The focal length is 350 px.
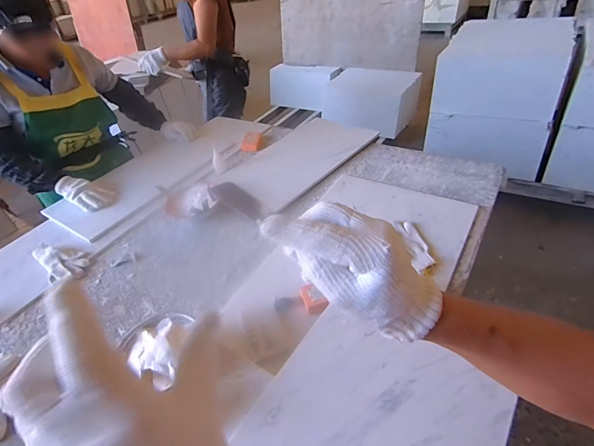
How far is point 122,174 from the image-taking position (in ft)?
4.19

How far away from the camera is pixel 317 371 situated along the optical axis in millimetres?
543

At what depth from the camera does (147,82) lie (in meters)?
2.48

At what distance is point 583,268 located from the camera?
5.584 feet

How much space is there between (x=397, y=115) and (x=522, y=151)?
83.2 cm

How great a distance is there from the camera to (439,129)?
6.851ft

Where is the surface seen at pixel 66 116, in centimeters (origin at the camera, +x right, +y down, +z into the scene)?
(-74.8, -34.4, 114.0)

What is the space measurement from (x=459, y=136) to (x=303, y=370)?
1.92 metres

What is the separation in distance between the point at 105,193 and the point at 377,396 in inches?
39.62

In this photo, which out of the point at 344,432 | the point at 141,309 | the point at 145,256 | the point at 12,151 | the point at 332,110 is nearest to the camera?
the point at 344,432

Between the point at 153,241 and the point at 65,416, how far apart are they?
33.21 inches

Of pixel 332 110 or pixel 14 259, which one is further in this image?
pixel 332 110

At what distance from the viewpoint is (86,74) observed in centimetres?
120.2

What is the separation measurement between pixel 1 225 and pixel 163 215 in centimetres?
143.2

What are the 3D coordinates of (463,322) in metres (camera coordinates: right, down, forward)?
(0.136, 0.082, 0.287)

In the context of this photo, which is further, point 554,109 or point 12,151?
point 554,109

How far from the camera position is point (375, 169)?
1.13m

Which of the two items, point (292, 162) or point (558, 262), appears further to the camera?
point (558, 262)

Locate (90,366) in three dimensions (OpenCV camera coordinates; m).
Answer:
(-0.105, 0.073, 0.179)

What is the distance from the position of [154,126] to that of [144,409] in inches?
56.79

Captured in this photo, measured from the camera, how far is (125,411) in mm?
182

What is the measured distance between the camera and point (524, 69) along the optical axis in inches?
73.21

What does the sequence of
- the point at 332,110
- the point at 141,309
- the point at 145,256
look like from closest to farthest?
the point at 141,309 < the point at 145,256 < the point at 332,110
